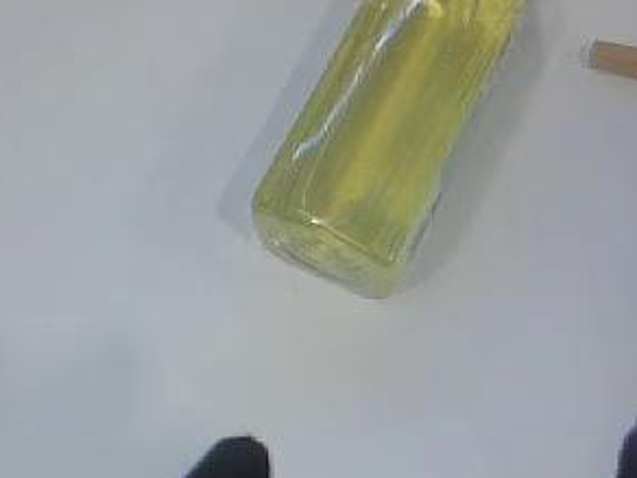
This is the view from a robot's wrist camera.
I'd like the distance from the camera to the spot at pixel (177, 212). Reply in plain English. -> Close to 44.9 centimeters.
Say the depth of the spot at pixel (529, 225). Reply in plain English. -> Looks like 44.1 centimeters.
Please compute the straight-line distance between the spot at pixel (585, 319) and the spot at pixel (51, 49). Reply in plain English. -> My estimate is 25.4 centimeters.
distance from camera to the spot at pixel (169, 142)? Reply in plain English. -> The depth is 45.9 centimeters.
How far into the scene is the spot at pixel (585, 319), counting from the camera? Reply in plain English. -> Around 42.7 centimeters.
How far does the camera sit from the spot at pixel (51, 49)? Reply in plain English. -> Close to 47.5 centimeters.
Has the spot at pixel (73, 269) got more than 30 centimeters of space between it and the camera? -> yes
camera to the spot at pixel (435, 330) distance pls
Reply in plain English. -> Looks like 42.8 centimeters.
